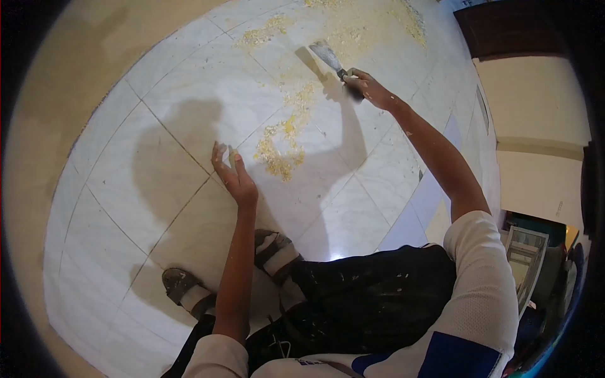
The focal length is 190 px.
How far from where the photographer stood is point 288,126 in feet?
1.644

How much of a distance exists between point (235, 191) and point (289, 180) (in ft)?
0.550

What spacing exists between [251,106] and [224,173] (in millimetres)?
194

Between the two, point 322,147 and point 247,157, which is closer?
point 247,157

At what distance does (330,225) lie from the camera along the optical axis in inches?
23.22

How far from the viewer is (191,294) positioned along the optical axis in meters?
0.420

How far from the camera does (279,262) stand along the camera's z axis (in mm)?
488

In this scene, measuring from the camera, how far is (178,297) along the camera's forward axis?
40.3 centimetres

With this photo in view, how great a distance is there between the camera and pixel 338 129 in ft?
1.851

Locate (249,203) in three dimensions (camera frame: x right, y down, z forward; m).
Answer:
(-0.107, 0.026, 0.403)

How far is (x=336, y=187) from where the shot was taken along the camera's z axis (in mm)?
580

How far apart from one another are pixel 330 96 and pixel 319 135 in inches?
5.26

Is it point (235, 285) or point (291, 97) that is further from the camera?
point (291, 97)

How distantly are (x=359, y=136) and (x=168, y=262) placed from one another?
0.686 metres

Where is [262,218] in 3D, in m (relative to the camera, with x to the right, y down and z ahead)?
(-0.100, 0.074, 0.510)

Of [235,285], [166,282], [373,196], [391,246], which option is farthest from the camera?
[391,246]

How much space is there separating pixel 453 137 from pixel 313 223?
3.332 ft

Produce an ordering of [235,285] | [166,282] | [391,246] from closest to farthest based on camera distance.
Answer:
[235,285], [166,282], [391,246]

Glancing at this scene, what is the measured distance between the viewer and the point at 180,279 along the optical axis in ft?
1.357

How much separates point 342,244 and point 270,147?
0.385 m

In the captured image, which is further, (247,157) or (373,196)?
(373,196)

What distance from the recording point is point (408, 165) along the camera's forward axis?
708 mm

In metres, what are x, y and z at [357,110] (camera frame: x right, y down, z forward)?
(0.187, -0.264, 0.581)
